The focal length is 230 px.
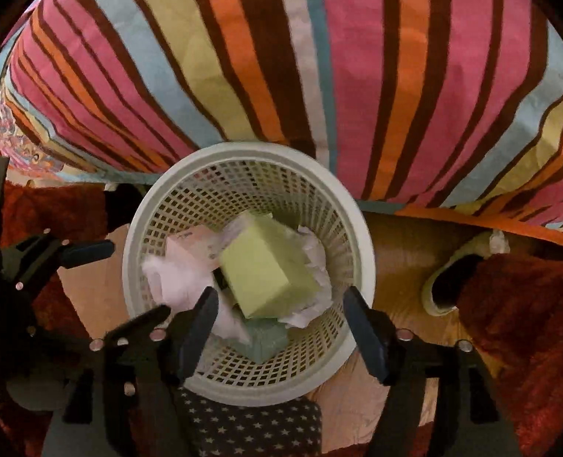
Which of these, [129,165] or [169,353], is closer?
[169,353]

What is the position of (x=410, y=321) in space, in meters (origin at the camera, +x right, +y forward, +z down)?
(0.224, 0.326, 0.160)

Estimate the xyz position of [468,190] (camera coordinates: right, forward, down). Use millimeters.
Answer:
(187, 170, -40)

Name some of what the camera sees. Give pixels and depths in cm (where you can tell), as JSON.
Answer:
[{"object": "green carton", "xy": [267, 271], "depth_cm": 18.1}, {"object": "red shaggy rug", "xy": [517, 304]}, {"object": "wooden floor", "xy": [399, 256], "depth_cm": 35.3}]

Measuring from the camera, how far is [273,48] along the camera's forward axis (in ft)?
0.318

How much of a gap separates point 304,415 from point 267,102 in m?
0.314

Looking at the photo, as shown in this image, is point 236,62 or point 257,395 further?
point 257,395

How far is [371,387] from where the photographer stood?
315mm

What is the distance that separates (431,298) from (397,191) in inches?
8.41

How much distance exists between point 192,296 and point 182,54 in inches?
8.12

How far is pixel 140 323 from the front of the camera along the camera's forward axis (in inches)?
4.26

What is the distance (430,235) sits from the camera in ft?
1.127

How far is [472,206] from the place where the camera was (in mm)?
198

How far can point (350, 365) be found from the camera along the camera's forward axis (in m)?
0.332

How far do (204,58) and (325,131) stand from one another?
10.1 centimetres

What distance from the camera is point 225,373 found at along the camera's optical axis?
195mm

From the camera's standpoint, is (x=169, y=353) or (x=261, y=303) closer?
(x=169, y=353)

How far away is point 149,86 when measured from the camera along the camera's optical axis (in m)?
0.127
